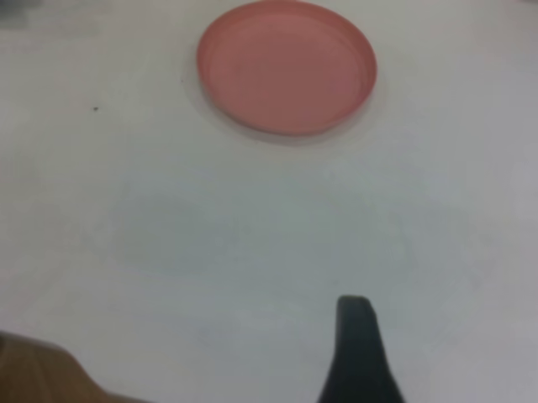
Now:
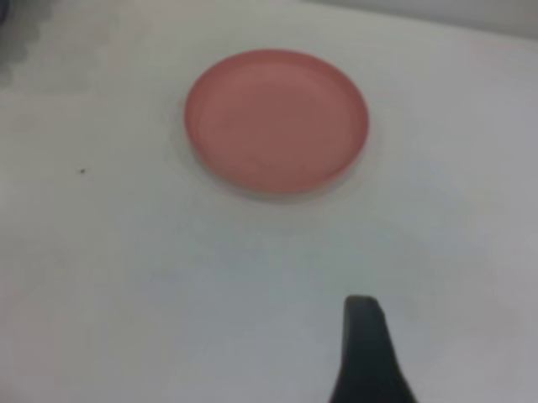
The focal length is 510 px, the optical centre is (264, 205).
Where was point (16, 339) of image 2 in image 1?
[31, 258]
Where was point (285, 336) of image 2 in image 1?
[291, 262]
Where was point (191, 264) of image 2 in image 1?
[201, 196]
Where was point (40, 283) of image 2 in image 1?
[55, 208]
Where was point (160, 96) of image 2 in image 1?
[172, 42]
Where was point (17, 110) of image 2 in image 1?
[32, 50]
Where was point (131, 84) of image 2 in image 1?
[144, 30]
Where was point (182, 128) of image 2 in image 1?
[194, 72]
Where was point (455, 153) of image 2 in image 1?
[458, 103]
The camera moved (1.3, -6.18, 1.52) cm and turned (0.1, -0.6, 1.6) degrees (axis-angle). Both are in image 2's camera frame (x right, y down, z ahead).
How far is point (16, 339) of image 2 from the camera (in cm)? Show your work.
In image 1: (31, 258)
Lens distortion: small
Corrected for the turn = (31, 258) rotated by (-0.1, 0.6, -1.6) degrees = (39, 265)
Parallax in y = 265 - 339 = -74 px
Pixels from centre = 265 - 205 = 60 px
Depth = (focal length × move down - pixels from centre × move ahead) / parallax = (510 × (-6.18) - 60 × 1.52) / (-74) = (-3151.8 - 91.2) / (-74) = -3243 / (-74) = 43.8 cm
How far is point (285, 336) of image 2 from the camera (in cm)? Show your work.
In image 1: (291, 262)
Lens distortion: small
Corrected for the turn = (291, 262) rotated by (-0.1, 0.6, -1.6) degrees = (298, 262)
Parallax in y = 262 - 336 = -74 px
Pixels from centre = 262 - 205 = 57 px
Depth = (focal length × move down - pixels from centre × move ahead) / parallax = (510 × (-6.18) - 57 × 1.52) / (-74) = (-3151.8 - 86.64) / (-74) = -3238.44 / (-74) = 43.8 cm
